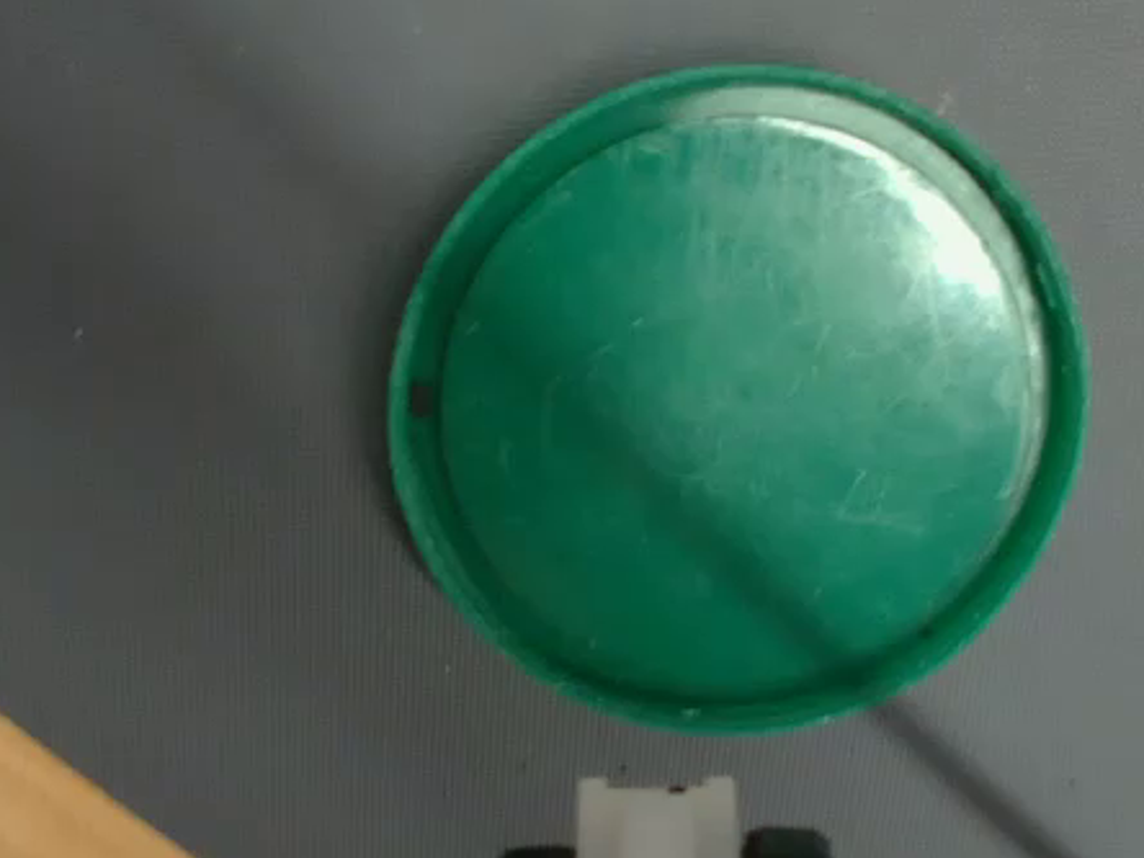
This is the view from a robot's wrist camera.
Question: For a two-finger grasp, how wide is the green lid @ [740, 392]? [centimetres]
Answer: 9 cm.

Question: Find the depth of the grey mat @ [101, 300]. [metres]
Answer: 0.19 m.

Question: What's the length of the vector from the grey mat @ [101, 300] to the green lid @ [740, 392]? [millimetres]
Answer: 80 mm.

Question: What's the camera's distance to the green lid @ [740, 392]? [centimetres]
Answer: 20 cm.

